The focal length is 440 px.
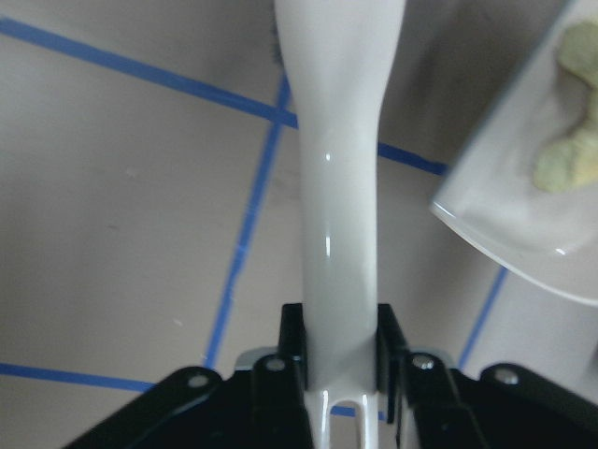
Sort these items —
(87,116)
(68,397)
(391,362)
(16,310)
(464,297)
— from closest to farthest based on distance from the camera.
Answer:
(391,362), (87,116), (16,310), (68,397), (464,297)

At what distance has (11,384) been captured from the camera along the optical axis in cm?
33.4

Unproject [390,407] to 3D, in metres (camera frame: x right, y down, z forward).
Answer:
(0.024, 0.053, 0.126)

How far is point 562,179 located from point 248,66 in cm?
26.4

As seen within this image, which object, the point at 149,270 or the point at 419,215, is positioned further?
the point at 419,215

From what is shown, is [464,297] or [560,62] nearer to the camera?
[560,62]

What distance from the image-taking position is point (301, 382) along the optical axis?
0.11m

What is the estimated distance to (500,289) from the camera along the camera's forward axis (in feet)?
1.33

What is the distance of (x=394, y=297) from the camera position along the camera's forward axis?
38.4 centimetres

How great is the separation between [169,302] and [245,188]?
0.355 feet

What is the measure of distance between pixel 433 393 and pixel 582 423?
0.03 metres

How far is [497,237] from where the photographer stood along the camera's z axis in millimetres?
377

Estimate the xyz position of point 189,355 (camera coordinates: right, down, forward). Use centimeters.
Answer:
(-9.7, 10.9, 35.9)

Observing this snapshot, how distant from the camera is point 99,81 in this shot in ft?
0.92

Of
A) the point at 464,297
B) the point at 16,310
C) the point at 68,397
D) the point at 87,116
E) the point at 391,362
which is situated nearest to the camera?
the point at 391,362

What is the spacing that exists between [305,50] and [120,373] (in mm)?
315

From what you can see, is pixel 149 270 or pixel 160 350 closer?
pixel 149 270

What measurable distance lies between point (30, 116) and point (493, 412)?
30.4 centimetres

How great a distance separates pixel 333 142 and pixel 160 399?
0.09 m

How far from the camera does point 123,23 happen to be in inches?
10.76

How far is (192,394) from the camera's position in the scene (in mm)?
98

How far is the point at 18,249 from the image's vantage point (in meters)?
0.30

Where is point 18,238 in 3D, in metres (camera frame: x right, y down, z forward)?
(-0.200, 0.011, 0.301)
